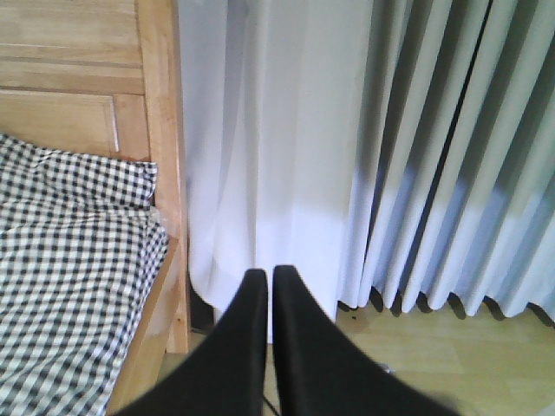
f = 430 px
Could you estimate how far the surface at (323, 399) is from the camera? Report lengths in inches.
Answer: About 2.4 in.
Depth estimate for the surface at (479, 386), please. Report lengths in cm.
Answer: About 119.6 cm.
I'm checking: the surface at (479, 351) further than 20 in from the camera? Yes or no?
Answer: Yes.
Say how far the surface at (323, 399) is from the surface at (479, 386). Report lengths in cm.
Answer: About 136.9 cm.
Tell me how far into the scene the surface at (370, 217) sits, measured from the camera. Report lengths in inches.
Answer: About 48.6 in.
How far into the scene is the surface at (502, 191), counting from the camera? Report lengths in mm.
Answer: About 1214 mm.
